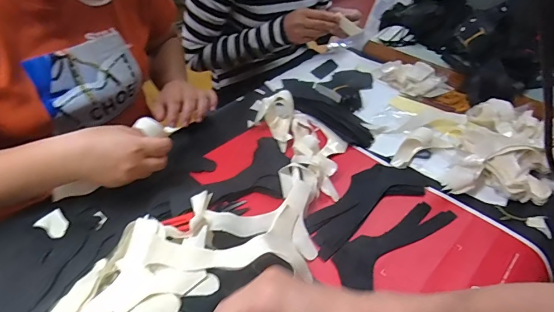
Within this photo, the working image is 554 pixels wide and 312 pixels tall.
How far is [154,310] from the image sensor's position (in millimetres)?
351

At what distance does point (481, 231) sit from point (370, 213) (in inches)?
5.43

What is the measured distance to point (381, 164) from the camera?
22.21 inches

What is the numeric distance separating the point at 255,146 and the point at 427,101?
13.73 inches

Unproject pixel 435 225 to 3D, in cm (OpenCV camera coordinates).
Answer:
(20.4, 8.8, 48.4)

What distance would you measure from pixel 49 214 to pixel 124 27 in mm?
296

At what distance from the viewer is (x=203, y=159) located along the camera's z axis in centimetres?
55.3

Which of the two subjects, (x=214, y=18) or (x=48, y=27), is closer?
(x=48, y=27)

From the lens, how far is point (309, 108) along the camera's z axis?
2.129 feet

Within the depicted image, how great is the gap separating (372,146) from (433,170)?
9.6 cm

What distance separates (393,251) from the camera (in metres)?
0.450

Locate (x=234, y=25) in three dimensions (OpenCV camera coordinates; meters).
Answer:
(-0.099, -0.301, 0.872)

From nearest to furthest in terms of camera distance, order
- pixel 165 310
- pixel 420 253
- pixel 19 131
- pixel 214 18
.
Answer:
pixel 165 310, pixel 420 253, pixel 19 131, pixel 214 18

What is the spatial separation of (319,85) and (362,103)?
83 millimetres

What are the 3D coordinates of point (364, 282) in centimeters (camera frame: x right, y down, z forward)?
(9.6, 13.9, 41.6)

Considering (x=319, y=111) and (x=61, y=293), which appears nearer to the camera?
(x=61, y=293)

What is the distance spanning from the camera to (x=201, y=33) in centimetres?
84.4

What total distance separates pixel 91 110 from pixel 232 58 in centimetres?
38.9

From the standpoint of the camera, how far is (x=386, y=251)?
1.479 ft

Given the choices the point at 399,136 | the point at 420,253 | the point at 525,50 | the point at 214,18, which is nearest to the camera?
the point at 420,253

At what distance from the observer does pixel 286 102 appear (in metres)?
0.589

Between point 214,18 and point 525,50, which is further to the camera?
point 214,18

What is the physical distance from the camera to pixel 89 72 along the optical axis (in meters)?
0.538
